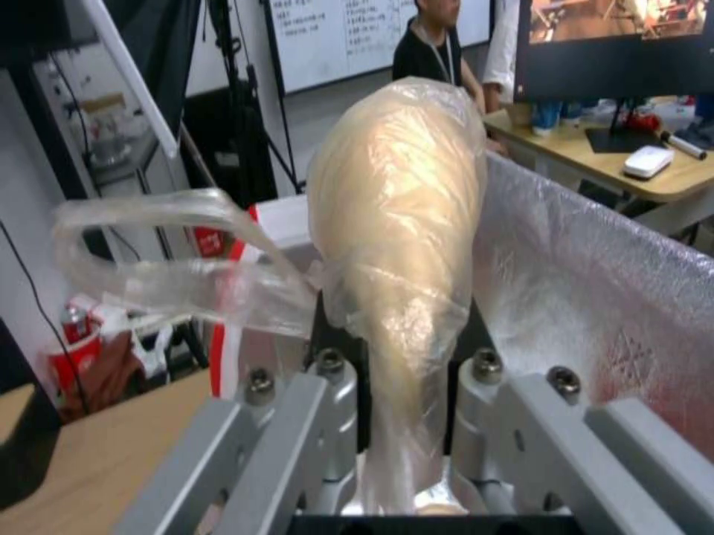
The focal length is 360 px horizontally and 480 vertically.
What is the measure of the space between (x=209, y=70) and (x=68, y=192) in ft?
4.548

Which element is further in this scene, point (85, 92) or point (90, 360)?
point (85, 92)

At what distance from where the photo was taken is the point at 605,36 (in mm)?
1018

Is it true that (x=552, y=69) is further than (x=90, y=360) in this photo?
Yes

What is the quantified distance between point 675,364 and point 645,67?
1.122 meters

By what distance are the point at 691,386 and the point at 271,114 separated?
2.305 metres

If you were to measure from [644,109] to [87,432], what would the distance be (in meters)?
1.594

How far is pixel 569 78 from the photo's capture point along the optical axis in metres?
1.072

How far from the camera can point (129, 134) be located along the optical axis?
1656mm

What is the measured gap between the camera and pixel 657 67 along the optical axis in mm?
1000

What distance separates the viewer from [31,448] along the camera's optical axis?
508mm

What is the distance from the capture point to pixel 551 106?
3.822 ft

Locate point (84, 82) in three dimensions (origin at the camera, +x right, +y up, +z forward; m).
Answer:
(-1.283, 0.660, 1.680)

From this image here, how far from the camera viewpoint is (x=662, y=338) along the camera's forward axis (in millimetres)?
211

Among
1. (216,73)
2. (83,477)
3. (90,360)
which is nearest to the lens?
(83,477)

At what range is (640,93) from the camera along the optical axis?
3.376 ft

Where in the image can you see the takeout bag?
[595, 297]

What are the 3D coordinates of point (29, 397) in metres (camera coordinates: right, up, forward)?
(-0.486, -0.142, 0.532)
